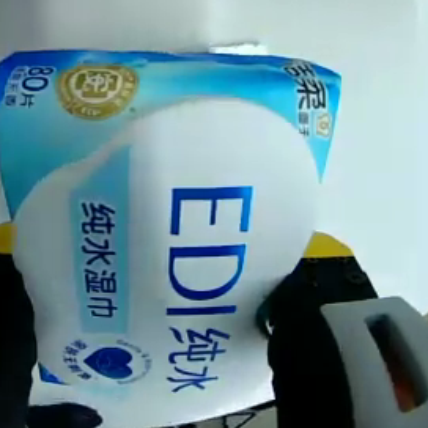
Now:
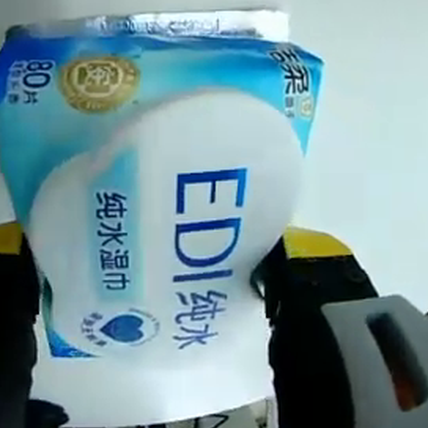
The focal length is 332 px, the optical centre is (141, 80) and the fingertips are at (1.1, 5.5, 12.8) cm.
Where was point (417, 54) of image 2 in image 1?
[393, 58]
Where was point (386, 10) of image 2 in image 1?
[358, 26]
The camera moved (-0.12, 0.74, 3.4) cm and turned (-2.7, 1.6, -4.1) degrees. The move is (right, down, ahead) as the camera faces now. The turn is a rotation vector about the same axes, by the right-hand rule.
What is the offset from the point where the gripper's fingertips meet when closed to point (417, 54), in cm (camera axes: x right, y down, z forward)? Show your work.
Same point in image 1: (393, 58)
Lens distortion: too large to triangulate
Depth by eye ≈ 15.8 cm
Right of the camera ≈ 17.7 cm
Down from the camera ≈ -1.7 cm
From the fingertips = (right, down, depth) - fingertips = (17.7, -1.7, 15.8) - (1.1, 5.5, 12.8) = (16.6, -7.2, 3.0) cm
If I closed now, would that point be between the fingertips? no
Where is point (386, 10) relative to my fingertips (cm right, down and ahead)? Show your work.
Same point in image 1: (358, 26)
Lens distortion: too large to triangulate
Depth by eye ≈ 14.7 cm
Right of the camera ≈ 13.8 cm
Down from the camera ≈ -3.9 cm
From the fingertips = (right, down, depth) - fingertips = (13.8, -3.9, 14.7) - (1.1, 5.5, 12.8) = (12.7, -9.4, 1.9) cm
If I closed now, would that point be between the fingertips? no
